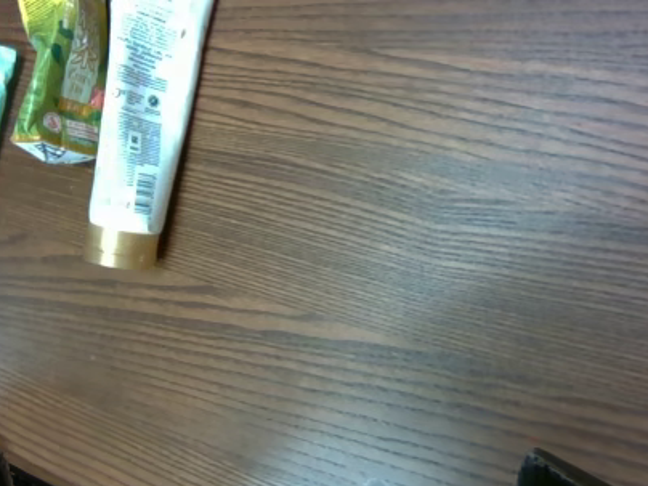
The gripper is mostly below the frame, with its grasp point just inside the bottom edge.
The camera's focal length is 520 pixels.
### If we only count the gripper's forward direction, how far is the green packet at pixel (x=56, y=130) from the fingertips? (in m)
about 0.291 m

### In the end effector's frame, what is the left/right and up/down move toward the green packet at pixel (x=56, y=130)? (in m)
0.140 m to the left, then 0.021 m up

